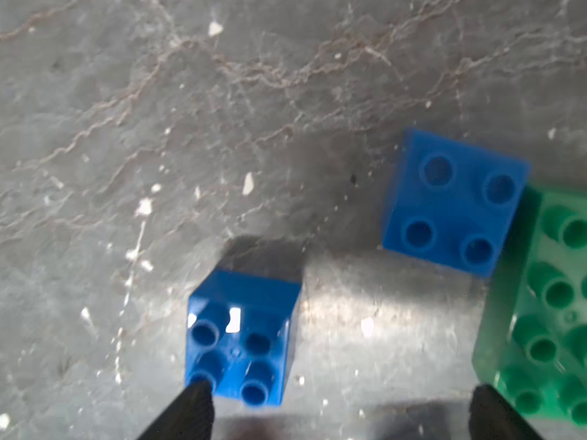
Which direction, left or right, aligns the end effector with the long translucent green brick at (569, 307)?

Right.

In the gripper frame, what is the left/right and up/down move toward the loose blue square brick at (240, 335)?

Left 3 cm, up 0 cm.

